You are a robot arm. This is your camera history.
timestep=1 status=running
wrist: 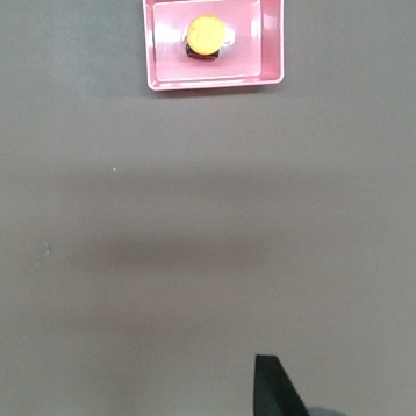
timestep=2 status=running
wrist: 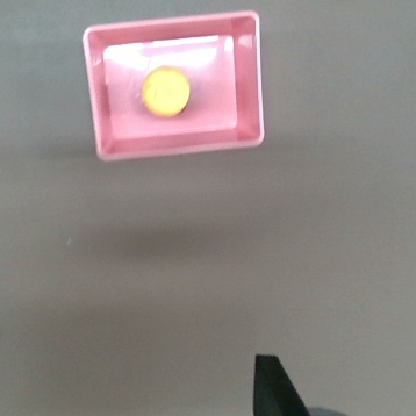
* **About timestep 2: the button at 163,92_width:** 1.5 inches
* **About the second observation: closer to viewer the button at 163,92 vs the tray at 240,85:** the button
